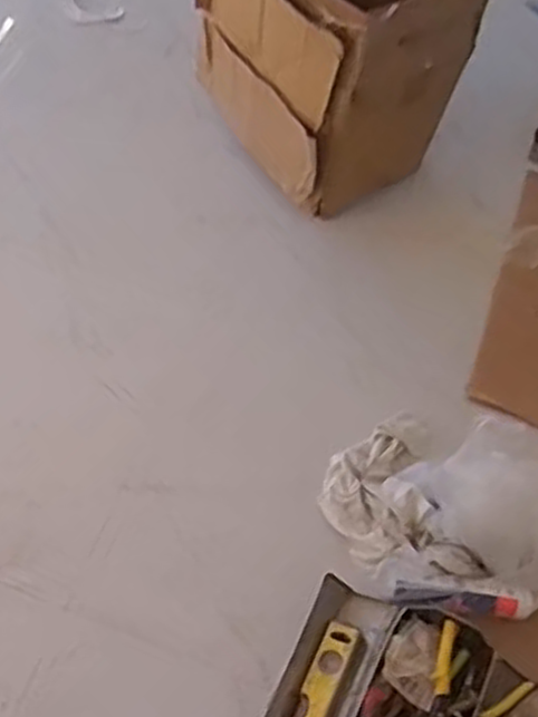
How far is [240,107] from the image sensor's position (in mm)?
1708

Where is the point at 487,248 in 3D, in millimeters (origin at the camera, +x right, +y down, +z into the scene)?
(410, -204, 1686)

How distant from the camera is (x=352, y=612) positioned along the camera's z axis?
125.8 centimetres

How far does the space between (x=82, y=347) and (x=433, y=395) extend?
61.4 cm

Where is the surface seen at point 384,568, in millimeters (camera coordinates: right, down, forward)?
(177, 322, 1283)

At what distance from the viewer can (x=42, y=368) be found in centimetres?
142.6

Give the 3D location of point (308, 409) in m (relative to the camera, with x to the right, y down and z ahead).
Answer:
(0.067, 0.090, 1.462)

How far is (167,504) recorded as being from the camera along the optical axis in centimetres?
134.3

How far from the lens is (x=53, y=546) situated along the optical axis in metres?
1.285

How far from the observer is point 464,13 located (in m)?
1.470

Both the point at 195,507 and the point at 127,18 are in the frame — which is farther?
the point at 127,18

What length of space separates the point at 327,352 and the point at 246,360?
0.487ft

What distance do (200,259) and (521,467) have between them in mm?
683

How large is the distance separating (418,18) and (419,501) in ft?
2.482

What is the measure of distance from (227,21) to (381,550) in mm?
989

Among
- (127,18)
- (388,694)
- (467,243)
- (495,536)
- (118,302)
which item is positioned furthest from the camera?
(127,18)

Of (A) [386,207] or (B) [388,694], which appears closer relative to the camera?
(B) [388,694]

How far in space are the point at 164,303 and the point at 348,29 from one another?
52.4 cm

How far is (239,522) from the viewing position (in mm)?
1337

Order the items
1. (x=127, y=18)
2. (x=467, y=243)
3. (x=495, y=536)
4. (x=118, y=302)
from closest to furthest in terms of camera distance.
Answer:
(x=495, y=536) < (x=118, y=302) < (x=467, y=243) < (x=127, y=18)

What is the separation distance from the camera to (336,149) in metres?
1.569

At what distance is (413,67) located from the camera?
150.3 centimetres

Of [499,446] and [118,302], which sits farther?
[118,302]
